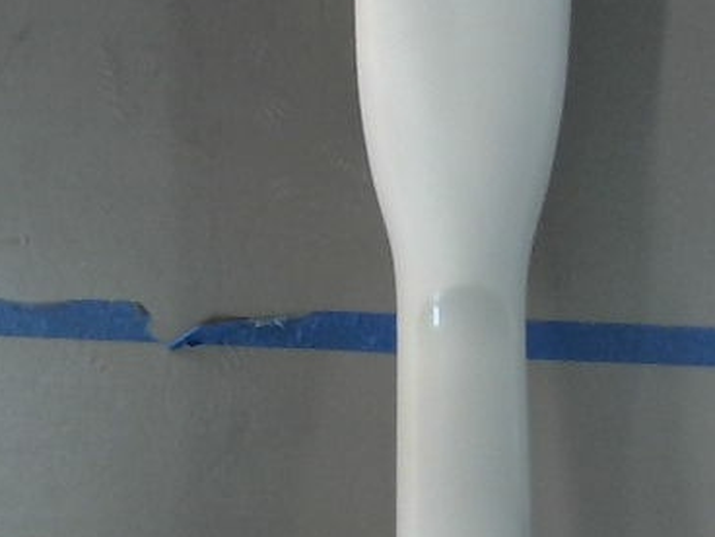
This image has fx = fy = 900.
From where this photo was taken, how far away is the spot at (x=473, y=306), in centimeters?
15.9 cm.

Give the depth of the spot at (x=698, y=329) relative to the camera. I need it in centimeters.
21.9 cm.

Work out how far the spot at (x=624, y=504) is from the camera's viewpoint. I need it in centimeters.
22.7 cm.

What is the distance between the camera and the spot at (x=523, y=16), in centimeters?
15.5 cm.

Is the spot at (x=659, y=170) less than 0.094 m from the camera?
No.

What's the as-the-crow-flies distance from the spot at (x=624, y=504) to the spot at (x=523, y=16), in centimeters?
13.1 cm.

